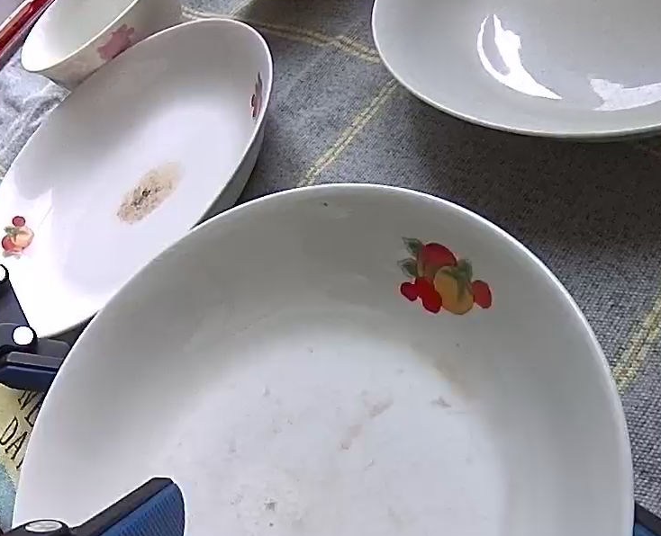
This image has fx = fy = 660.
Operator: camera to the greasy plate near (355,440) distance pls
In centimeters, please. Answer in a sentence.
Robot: In this image, the depth of the greasy plate near (355,440) is roughly 16.3 centimeters.
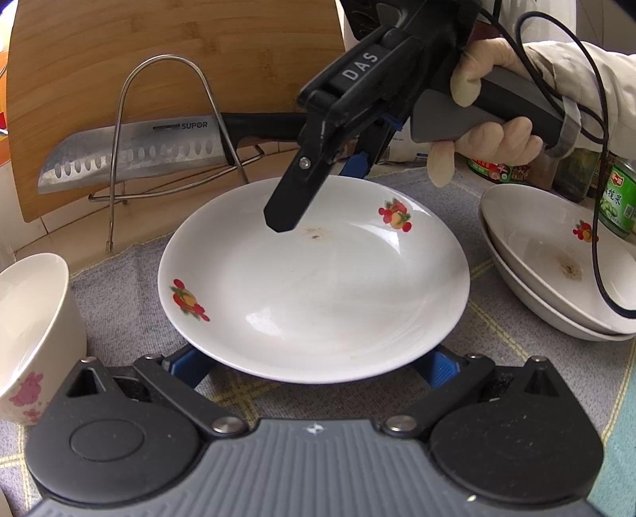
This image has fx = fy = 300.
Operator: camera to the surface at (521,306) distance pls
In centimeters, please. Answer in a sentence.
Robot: In this image, the depth of the surface at (521,306) is roughly 17.3 centimeters.
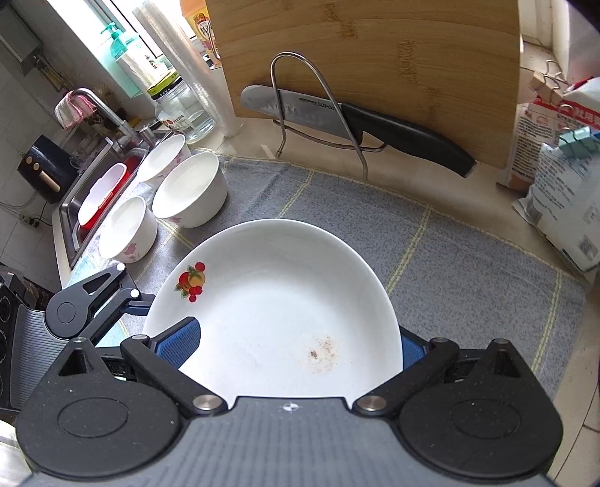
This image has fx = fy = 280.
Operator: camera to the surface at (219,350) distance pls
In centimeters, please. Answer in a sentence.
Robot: In this image, the depth of the surface at (219,350) is roughly 17.3 centimeters.
